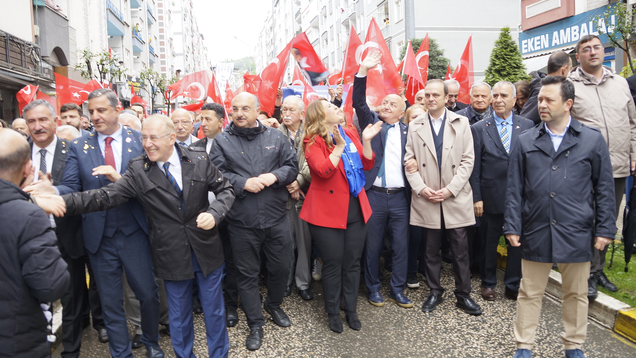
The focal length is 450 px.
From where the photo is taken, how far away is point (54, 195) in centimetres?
279

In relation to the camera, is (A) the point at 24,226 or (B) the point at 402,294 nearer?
(A) the point at 24,226

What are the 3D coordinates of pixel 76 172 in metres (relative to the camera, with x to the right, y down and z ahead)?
(-1.94, -0.05, 3.64)

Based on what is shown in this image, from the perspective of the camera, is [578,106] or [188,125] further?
[188,125]

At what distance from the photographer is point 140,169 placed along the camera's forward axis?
136 inches

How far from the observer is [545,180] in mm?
3536

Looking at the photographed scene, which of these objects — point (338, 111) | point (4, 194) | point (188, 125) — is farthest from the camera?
point (188, 125)

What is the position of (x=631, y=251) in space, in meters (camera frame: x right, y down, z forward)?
(3.21, 0.74, 4.68)

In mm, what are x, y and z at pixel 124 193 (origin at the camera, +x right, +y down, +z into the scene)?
(-1443, 108, 3376)

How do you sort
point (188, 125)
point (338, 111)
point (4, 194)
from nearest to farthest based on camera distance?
point (4, 194)
point (338, 111)
point (188, 125)

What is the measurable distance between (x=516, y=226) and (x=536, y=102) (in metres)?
2.31

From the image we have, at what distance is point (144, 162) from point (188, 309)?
122 centimetres

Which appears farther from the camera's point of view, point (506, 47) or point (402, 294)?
point (506, 47)

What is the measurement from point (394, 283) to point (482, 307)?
3.07 ft

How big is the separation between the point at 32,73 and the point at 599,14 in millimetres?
19471

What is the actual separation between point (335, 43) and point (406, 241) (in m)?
45.2

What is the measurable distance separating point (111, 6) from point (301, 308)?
2761cm

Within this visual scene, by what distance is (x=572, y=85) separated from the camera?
3570 millimetres

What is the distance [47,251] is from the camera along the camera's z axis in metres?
2.25

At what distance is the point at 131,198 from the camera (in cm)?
361

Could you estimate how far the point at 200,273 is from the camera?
142 inches

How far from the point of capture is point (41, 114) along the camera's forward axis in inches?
146

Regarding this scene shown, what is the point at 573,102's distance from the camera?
4.18m
